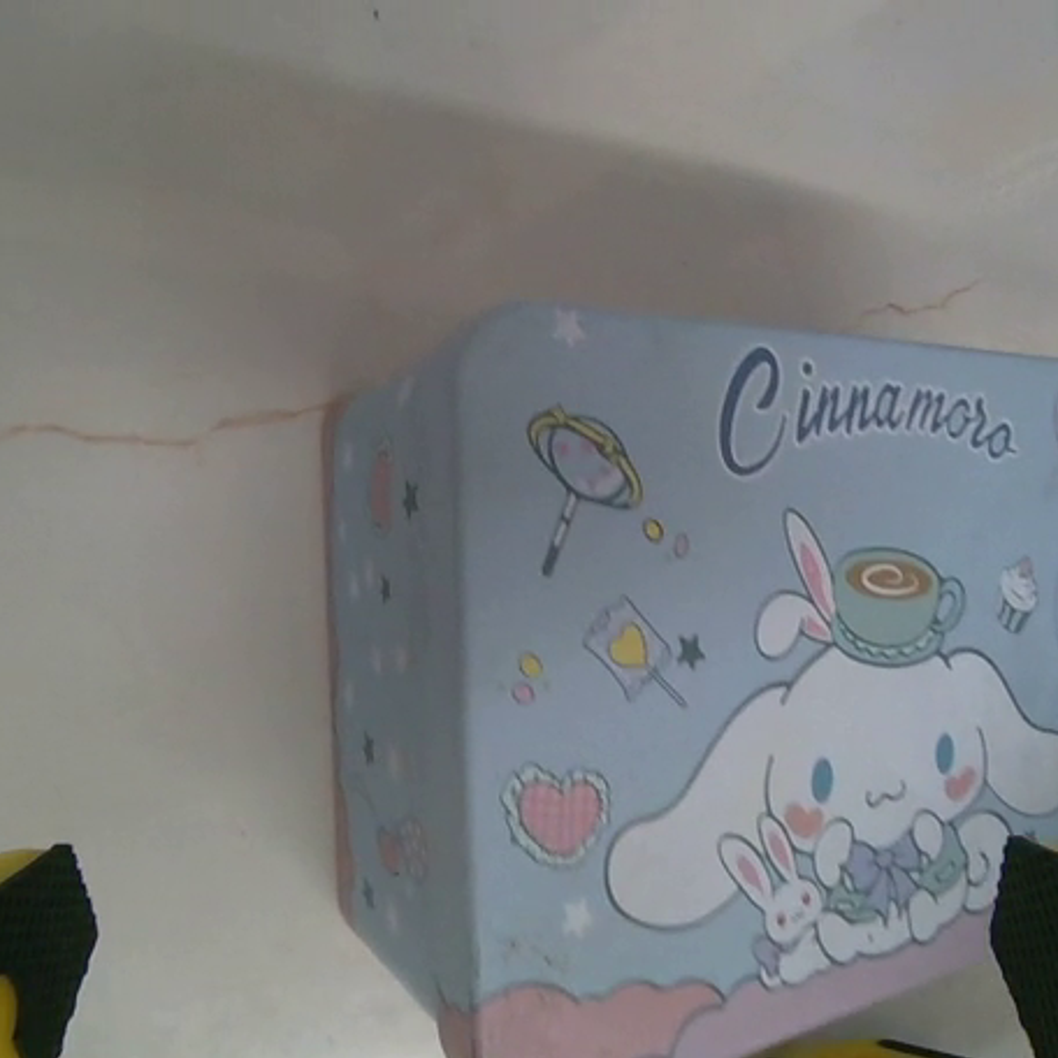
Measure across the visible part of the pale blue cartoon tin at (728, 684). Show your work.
Physical size: about 12.7 cm
Edge pixels: (718, 322), (739, 1057)
Apparent size = sqrt((739 - 718)^2 + (1057 - 322)^2) = 735 px
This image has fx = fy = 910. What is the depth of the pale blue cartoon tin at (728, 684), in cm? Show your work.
Distance from the camera = focal length * physical size / apparent size = 910 * 12.7 / 735 = 15.7 cm
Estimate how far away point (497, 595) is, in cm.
13.5
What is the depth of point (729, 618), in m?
0.156
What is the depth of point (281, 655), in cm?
19.5
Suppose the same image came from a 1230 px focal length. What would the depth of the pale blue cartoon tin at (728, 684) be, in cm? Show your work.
Distance from the camera = focal length * physical size / apparent size = 1230 * 12.7 / 735 = 21.3 cm
